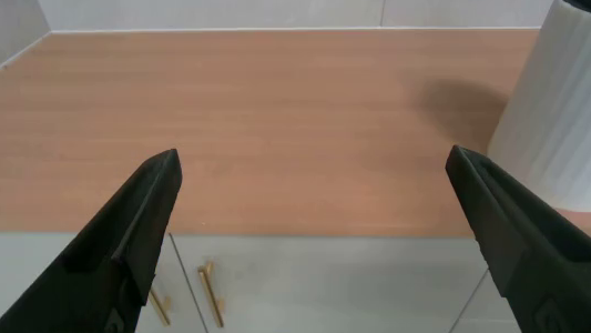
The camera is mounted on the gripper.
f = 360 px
Please estimate how far pixel (211,113) lies from the holder at pixel (586,104). Roughly is fine.
Answer: I'd say 46 cm.
If you measured straight from pixel (190,118) to pixel (43,127) with a ruler, what would you get? Roughly is fine.
Answer: Close to 22 cm.
Can you measure pixel (165,302) to pixel (538,108)? Roughly is fine.
Answer: Roughly 52 cm in a straight line.
From the camera's point of view, how much farther is pixel (211,113) than the holder at pixel (586,104)? Roughly is fine.
Answer: Depth difference is 24 cm.
Could you check which is nearer to the camera, pixel (43,127) or pixel (538,108)?
Answer: Pixel (538,108), by the look of it.
